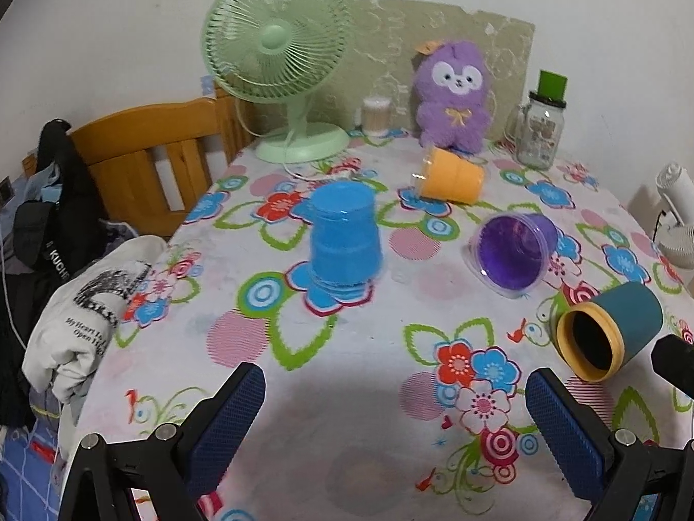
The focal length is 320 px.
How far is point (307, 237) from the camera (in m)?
0.332
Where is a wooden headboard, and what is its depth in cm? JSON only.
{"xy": [138, 184], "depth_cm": 59.5}
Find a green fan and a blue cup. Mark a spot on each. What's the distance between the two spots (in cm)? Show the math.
Green fan: at (277, 32), depth ≈ 29.0 cm
Blue cup: at (345, 247), depth ≈ 25.1 cm
Gap across the image ≈ 30.4 cm
Depth gap = 29.0 − 25.1 = 3.9 cm
Total distance = √(gap across the image² + depth gap²) = √(30.4² + 3.9²) = 30.6 cm
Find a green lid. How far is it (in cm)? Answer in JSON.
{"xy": [550, 85], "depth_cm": 41.7}
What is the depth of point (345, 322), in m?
0.254
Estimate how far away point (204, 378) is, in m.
0.203
